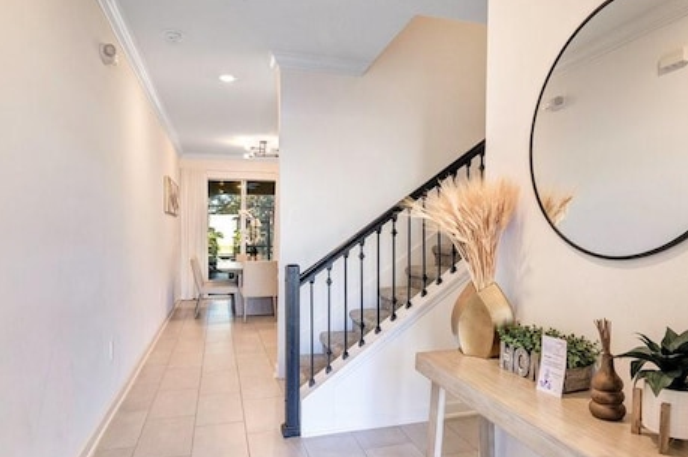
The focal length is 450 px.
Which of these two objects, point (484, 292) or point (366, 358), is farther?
point (366, 358)

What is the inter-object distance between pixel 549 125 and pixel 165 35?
2858mm

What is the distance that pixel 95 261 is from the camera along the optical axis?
2.61 m

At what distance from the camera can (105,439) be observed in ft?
8.58

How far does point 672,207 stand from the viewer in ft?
3.70

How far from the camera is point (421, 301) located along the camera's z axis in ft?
9.69

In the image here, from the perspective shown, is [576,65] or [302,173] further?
[302,173]

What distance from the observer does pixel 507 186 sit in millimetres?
1687

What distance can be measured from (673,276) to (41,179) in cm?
221

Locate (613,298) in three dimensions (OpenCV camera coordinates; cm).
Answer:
(79, 21, 129)

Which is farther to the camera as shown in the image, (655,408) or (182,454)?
(182,454)

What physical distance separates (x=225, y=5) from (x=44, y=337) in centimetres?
217

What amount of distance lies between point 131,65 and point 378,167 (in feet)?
7.08

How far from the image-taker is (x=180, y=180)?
8117mm

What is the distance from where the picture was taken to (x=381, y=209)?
4.02m

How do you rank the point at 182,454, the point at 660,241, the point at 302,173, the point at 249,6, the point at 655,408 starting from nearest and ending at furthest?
the point at 655,408 < the point at 660,241 < the point at 182,454 < the point at 249,6 < the point at 302,173

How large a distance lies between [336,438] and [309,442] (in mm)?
176

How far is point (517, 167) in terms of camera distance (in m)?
1.69

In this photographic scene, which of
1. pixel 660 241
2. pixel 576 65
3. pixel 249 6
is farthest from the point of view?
pixel 249 6

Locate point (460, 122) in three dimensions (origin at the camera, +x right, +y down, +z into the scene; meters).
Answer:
(1.10, -0.99, 4.25)

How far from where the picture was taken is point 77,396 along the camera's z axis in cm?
226

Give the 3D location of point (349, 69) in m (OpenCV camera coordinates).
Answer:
(0.06, -1.35, 3.90)

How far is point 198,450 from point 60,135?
1802 mm
